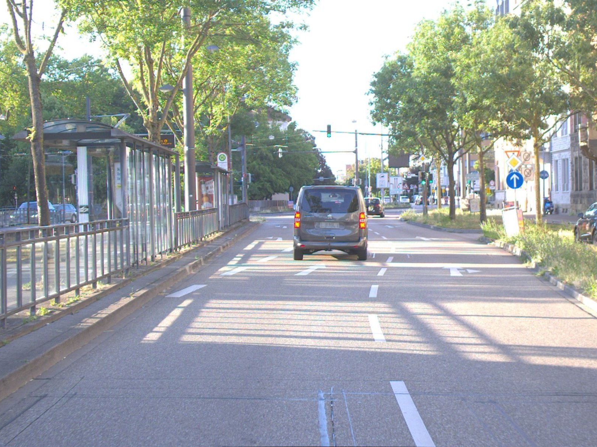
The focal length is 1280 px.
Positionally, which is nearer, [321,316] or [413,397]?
[413,397]

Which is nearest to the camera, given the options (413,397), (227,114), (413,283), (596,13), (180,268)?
(413,397)

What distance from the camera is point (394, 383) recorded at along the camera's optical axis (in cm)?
1057

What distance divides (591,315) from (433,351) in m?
4.54

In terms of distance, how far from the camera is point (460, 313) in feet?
55.6

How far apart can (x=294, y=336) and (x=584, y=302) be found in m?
6.11

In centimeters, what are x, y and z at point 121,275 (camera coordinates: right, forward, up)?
(-279, 2023, -82)

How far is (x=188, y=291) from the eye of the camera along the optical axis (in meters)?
20.1

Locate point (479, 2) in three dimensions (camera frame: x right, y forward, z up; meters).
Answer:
(8.14, 57.26, 9.88)

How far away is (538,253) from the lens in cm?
3190

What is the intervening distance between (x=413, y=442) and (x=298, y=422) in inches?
39.9

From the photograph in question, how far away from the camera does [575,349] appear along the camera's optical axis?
42.9 feet

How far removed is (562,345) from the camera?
44.1ft

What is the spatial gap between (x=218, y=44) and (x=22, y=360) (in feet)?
83.9

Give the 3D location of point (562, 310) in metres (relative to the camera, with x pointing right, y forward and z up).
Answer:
(3.60, 17.41, -1.18)

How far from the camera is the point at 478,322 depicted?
15.8 m

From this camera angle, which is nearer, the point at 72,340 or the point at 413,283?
the point at 72,340

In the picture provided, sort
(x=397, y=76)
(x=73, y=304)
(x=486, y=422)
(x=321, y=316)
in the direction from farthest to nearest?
(x=397, y=76) > (x=321, y=316) > (x=73, y=304) > (x=486, y=422)

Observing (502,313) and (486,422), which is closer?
(486,422)

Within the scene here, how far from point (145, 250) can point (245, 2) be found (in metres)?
8.71

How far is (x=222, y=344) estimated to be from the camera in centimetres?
1332

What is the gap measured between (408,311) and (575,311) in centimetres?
229

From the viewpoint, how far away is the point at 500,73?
4497cm
